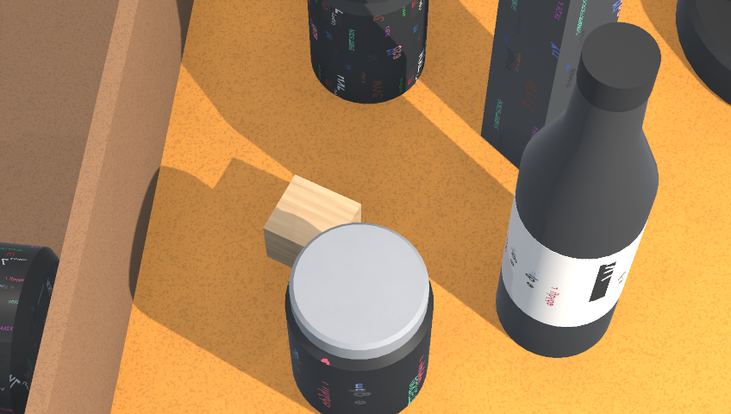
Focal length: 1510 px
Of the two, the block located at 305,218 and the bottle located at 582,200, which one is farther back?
The block

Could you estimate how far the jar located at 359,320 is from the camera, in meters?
Approximately 0.666 metres

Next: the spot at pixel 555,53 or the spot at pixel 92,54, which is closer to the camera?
The spot at pixel 555,53

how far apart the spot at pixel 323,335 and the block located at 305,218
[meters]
Approximately 0.111 metres

